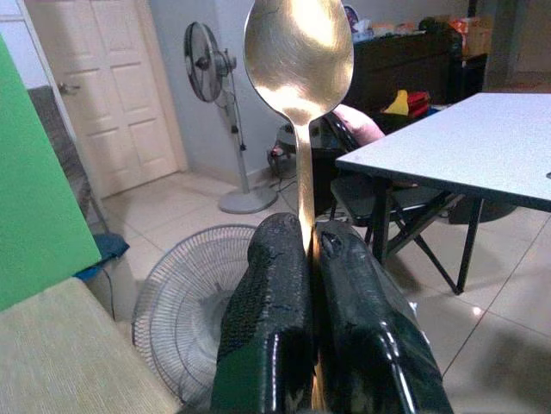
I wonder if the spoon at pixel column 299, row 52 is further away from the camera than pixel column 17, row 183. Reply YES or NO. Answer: NO
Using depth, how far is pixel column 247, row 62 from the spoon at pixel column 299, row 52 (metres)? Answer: That's roughly 0.018 metres.
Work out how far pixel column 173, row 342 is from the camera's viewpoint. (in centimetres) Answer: It's 71.9 centimetres away.
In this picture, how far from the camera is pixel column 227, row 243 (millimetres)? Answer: Its depth is about 818 millimetres.
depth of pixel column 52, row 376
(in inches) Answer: 11.5 inches, roughly.
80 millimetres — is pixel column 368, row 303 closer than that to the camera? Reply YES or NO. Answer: YES
